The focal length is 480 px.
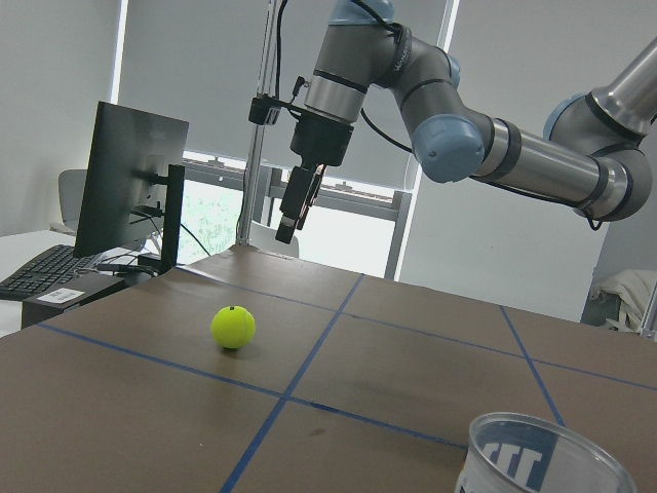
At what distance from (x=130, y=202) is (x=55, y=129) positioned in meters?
1.492

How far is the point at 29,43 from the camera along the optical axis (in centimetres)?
199.3

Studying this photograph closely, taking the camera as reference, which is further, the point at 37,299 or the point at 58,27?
the point at 58,27

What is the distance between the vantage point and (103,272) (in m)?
1.201

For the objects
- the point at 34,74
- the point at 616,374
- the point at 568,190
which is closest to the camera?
the point at 568,190

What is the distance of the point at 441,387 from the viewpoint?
765mm

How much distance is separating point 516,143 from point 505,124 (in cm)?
2.9

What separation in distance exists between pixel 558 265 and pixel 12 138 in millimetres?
2616

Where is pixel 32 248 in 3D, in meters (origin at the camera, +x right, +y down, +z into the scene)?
(-0.863, -0.002, 1.385)

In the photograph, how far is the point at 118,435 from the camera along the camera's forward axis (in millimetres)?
505

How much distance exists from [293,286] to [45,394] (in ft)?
2.142

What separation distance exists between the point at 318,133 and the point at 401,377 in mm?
419

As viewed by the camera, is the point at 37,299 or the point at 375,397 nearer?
the point at 375,397

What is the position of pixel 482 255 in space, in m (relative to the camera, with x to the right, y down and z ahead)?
(0.804, 0.035, 2.482)

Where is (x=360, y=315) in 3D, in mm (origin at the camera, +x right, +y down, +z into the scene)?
(70, 145, 1029)

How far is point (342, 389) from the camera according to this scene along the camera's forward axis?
0.695 metres

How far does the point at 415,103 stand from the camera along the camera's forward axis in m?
0.593

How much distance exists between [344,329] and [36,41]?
1986 mm

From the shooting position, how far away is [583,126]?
78.5 centimetres

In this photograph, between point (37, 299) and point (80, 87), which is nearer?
point (37, 299)

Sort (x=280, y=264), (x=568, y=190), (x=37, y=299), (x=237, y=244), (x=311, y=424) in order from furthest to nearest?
(x=237, y=244)
(x=280, y=264)
(x=37, y=299)
(x=568, y=190)
(x=311, y=424)

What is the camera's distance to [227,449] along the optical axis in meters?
0.518

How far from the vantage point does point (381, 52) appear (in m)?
0.578
